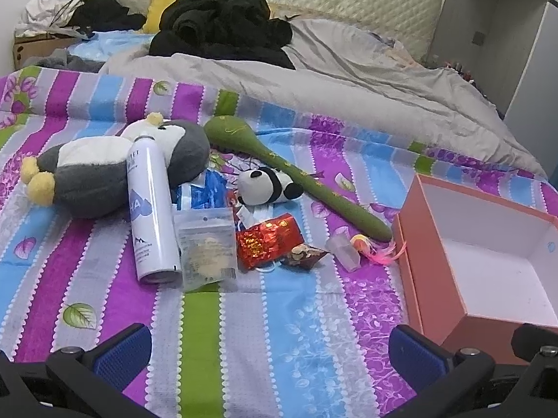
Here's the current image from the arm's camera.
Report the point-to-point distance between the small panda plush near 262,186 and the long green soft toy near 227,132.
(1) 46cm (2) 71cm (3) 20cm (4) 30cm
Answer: (3)
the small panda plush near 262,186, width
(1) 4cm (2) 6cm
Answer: (2)
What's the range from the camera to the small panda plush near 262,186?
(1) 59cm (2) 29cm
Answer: (1)
